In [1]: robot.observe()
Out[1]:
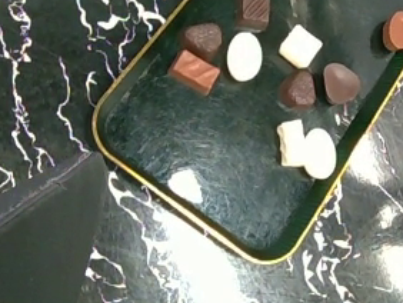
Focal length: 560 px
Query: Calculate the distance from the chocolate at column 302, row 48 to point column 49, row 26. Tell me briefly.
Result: ~19.7 cm
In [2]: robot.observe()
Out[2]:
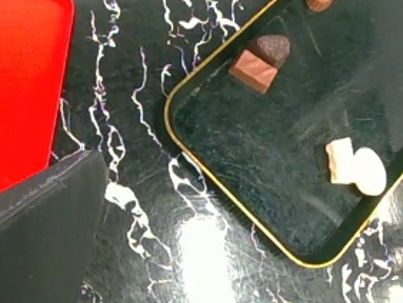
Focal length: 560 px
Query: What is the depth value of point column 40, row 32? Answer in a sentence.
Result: Point column 40, row 32 sits about 43.6 cm away.
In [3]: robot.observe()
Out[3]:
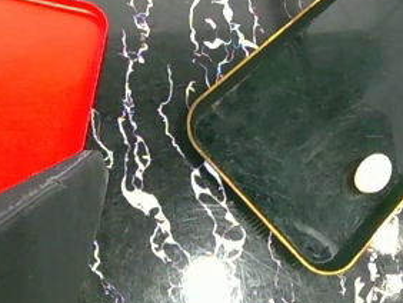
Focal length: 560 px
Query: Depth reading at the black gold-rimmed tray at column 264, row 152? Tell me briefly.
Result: Estimated at 47.2 cm.
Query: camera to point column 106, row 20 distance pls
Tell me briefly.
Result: Somewhere near 47.0 cm.
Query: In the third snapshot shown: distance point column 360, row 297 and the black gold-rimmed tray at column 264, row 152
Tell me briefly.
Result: Approximately 14.5 cm.
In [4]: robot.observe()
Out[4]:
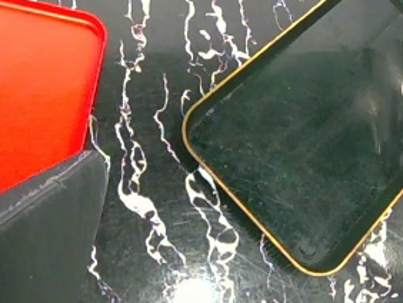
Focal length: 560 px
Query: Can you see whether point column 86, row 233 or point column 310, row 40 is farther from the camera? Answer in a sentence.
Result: Point column 310, row 40, it's more distant.
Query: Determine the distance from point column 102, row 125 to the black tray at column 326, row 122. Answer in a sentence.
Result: It comes to 20.3 cm.
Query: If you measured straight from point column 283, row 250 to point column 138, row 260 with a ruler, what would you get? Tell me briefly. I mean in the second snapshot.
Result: Estimated: 10.8 cm.
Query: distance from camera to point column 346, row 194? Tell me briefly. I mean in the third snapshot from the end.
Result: Depth: 45.9 cm.
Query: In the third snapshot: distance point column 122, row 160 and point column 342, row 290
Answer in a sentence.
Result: They're about 20.8 cm apart.
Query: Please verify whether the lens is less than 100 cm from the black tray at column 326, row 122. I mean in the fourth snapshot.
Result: Yep.
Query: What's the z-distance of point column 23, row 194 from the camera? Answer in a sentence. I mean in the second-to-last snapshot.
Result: It's roughly 11.3 cm from the lens.
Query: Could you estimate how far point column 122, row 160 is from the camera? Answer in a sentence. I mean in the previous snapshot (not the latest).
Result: The camera is 45.3 cm from point column 122, row 160.
